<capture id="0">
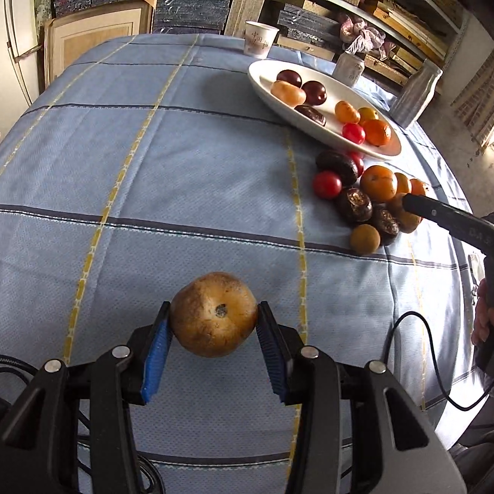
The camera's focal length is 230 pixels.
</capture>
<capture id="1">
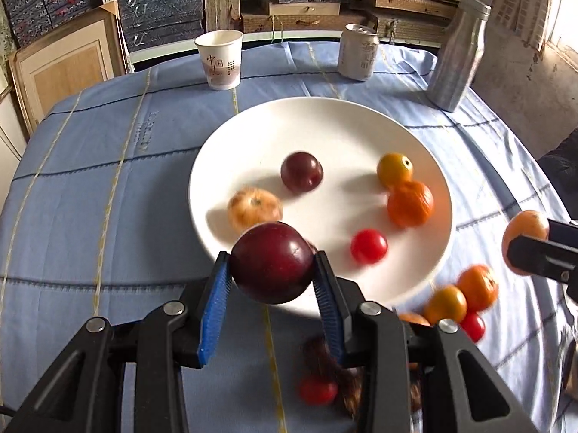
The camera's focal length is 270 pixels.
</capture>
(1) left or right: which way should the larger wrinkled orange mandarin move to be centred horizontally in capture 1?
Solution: Left.
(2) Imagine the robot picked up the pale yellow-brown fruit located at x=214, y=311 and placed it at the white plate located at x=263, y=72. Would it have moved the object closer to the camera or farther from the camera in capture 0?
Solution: Farther.
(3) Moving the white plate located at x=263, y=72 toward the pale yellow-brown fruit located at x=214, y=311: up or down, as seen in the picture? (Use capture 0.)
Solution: Down.
